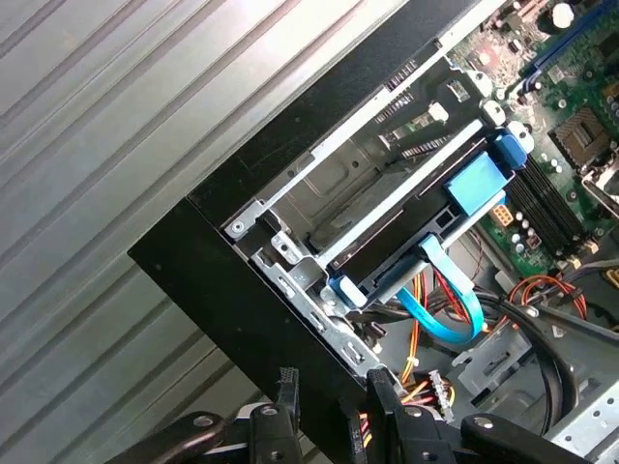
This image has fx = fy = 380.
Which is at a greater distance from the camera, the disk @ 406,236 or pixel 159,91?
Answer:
pixel 159,91
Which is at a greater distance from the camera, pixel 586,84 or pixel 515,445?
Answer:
pixel 586,84
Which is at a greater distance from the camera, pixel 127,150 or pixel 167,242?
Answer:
pixel 127,150
